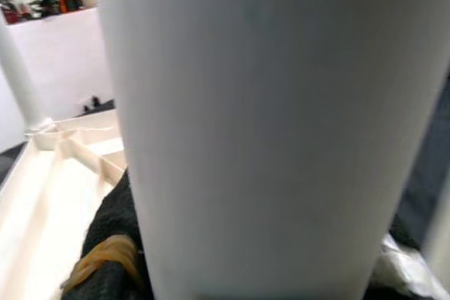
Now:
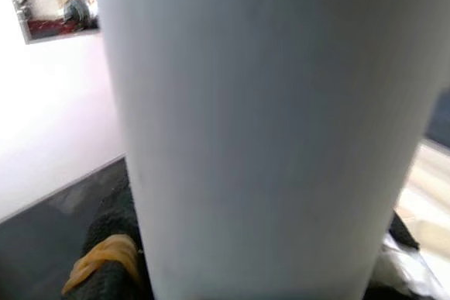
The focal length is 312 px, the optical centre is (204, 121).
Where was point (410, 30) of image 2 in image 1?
out of view
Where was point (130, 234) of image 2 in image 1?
on the gripper
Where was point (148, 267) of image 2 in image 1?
on the gripper
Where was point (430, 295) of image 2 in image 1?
on the gripper
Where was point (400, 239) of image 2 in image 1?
on the gripper
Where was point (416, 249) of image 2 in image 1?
on the gripper
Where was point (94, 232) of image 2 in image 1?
on the gripper
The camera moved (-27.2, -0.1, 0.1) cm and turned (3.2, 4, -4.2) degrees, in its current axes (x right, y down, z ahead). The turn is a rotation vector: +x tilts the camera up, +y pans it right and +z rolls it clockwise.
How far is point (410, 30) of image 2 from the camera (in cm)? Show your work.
Match in image 1: out of view, so can't triangulate
Estimated depth ≈ 3.9 cm
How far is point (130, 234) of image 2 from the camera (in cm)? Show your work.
Match in image 1: it moves with the camera, so can't triangulate
Estimated depth ≈ 7.0 cm
